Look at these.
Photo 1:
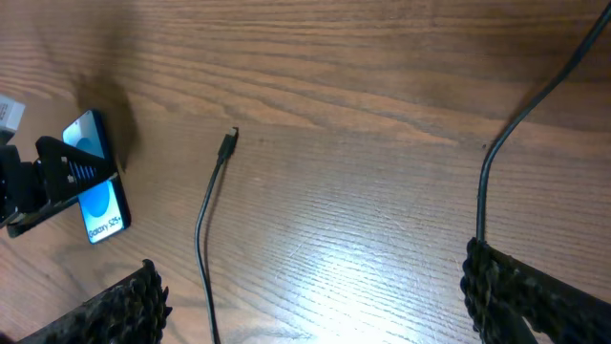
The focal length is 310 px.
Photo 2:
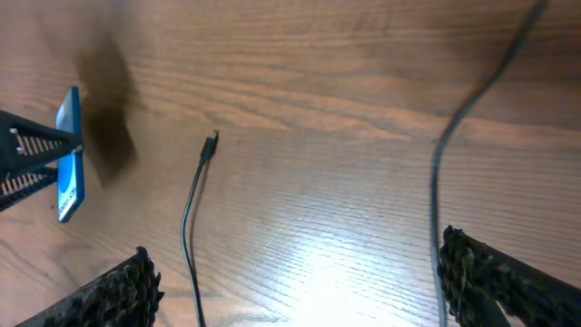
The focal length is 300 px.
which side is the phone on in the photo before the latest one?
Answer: left
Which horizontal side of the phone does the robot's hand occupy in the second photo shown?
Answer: right
